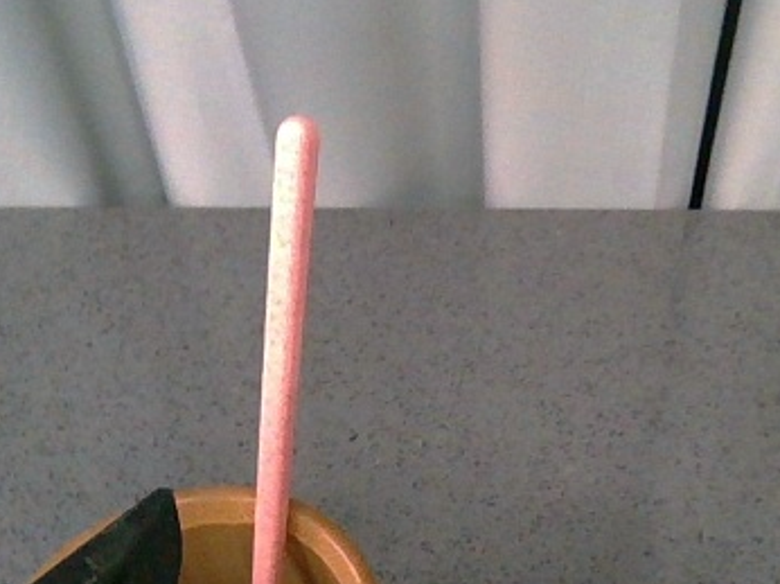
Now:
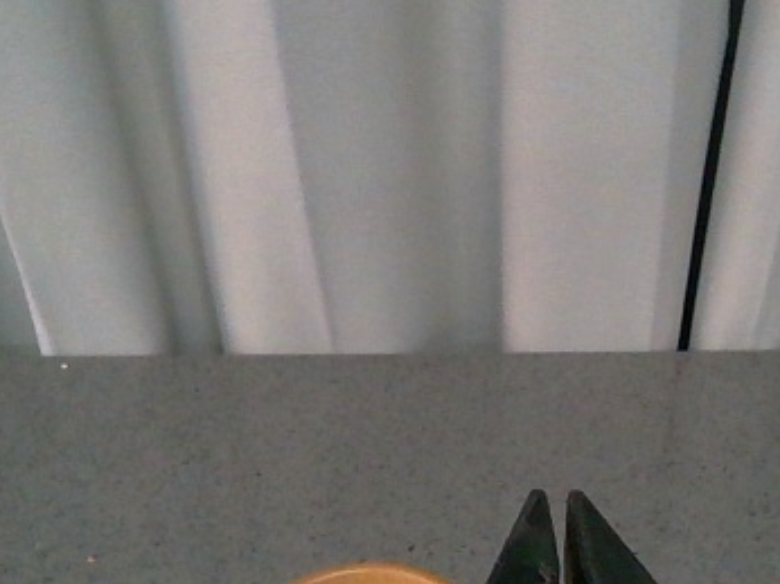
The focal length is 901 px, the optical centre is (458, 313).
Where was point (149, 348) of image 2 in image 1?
[75, 199]
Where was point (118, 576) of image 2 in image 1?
[11, 464]
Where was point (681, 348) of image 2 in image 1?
[692, 207]
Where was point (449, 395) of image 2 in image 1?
[416, 258]
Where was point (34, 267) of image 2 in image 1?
out of view
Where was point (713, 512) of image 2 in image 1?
[715, 403]
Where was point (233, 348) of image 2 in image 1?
[171, 200]
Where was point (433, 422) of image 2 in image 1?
[395, 289]
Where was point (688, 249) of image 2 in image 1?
[705, 87]
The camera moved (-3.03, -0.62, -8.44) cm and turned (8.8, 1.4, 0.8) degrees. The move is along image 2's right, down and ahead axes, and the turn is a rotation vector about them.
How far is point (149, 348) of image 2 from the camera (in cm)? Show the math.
Match in image 1: (75, 199)
Lens distortion: small
Corrected for the turn = (75, 199) rotated by (-8.8, -1.4, -0.8) degrees = (51, 343)
Shift in x = 51 - 149 = -98 px
Pixels from centre = 51 - 458 = -407 px
Depth = (focal length * move right - pixels from centre * move ahead) / shift = (901 * (-3.03) - (-407) * (-8.44)) / (-98) = (-2730.03 - 3435.08) / (-98) = -6165.11 / (-98) = 62.9 cm
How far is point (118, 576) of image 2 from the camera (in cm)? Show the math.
Match in image 1: (11, 464)
Lens distortion: small
Corrected for the turn = (11, 464) rotated by (-8.8, -1.4, -0.8) degrees = (-32, 621)
Shift in x = -32 - 118 = -150 px
Pixels from centre = -32 - 458 = -490 px
Depth = (focal length * move right - pixels from centre * move ahead) / shift = (901 * (-3.03) - (-490) * (-8.44)) / (-150) = (-2730.03 - 4135.6) / (-150) = -6865.63 / (-150) = 45.8 cm
